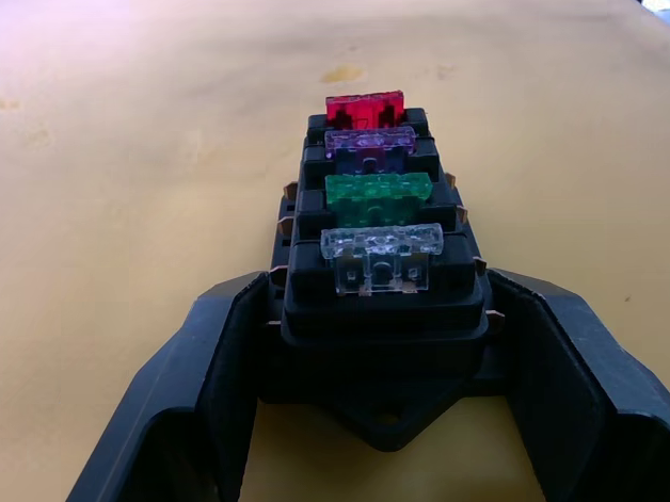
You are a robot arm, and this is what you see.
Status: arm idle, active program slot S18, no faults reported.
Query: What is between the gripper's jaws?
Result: A black fuse holder
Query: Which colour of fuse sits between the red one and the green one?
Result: The purple fuse sits between the red one and the green one.
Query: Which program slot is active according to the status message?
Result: The active program slot is S18.
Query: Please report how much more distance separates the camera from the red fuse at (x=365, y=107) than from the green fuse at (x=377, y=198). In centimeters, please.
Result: 3.2 centimetres
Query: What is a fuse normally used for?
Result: A fuse protects an electrical circuit by breaking it when too much current flows.
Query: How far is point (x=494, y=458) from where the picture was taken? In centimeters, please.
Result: 8.6 centimetres
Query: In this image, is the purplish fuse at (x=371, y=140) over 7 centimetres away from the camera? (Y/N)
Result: Y
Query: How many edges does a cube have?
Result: A cube has 12 edges.
